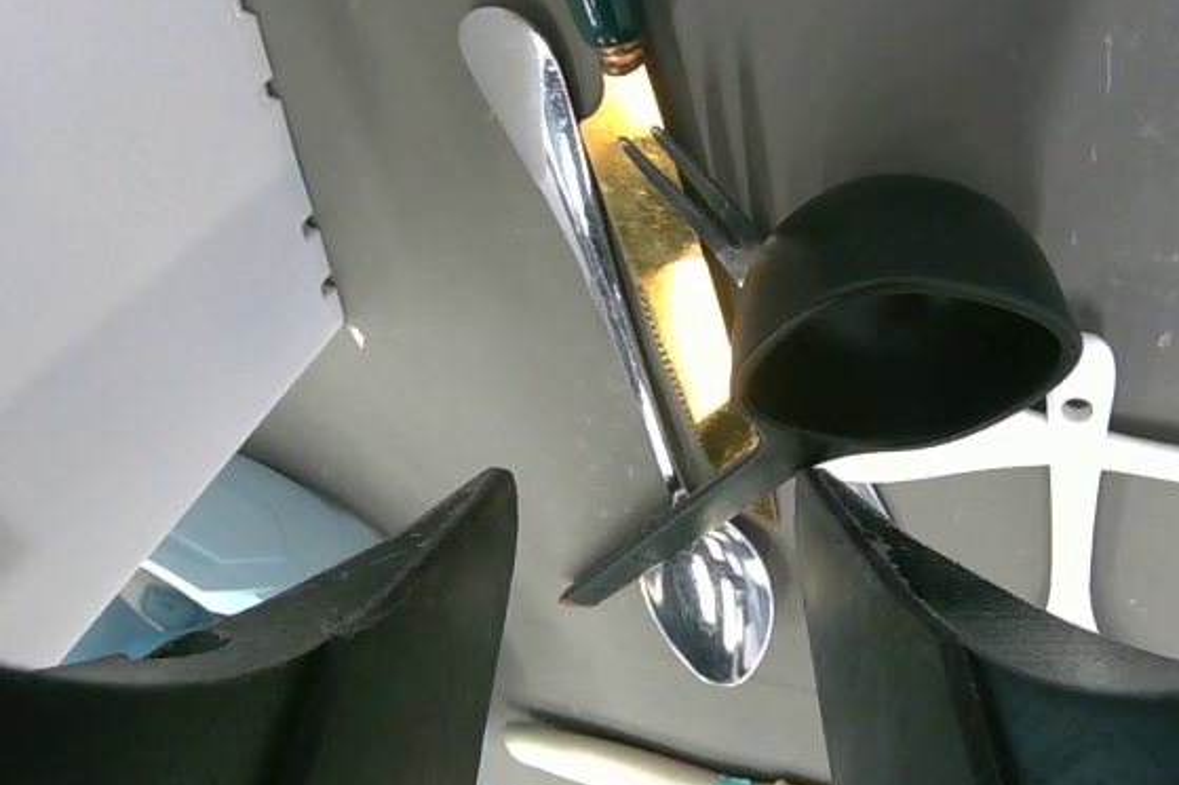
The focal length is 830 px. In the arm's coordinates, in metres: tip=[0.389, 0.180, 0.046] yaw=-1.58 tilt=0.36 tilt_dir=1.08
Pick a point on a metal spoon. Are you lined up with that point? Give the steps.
Metal spoon: at (709, 596)
Going straight down, the gripper lands at: (697, 388)
Error right in the image ≈ 0.007 m
Error up in the image ≈ -0.061 m
Image right, in the arm's axes = (cos(yaw), sin(yaw)) = (cos(-1.58), sin(-1.58)) = (-0.009, -1.000)
Image up, in the arm's axes = (-sin(yaw), cos(yaw)) = (1.000, -0.009)
Move = error right * image right + error up * image up = 0.007 * (-0.009, -1.000) + (-0.061) * (1.000, -0.009) = (-0.061, -0.006) m
Target = tip + move = (0.389, 0.180) + (-0.061, -0.006) = (0.328, 0.174) m
Distance to move = sqrt((-0.061)^2 + (-0.006)^2) = 0.061 m
Lined up (within 0.02 m)? 0.061 >= 0.02, so no
